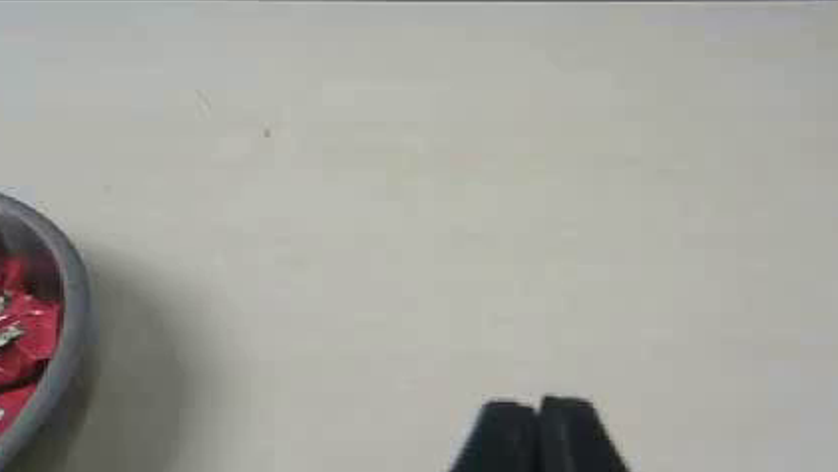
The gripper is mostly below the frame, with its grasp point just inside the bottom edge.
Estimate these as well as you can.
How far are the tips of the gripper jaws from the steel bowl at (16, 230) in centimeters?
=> 34.0
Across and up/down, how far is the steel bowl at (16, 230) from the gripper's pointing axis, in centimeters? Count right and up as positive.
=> [-20.3, -7.2]
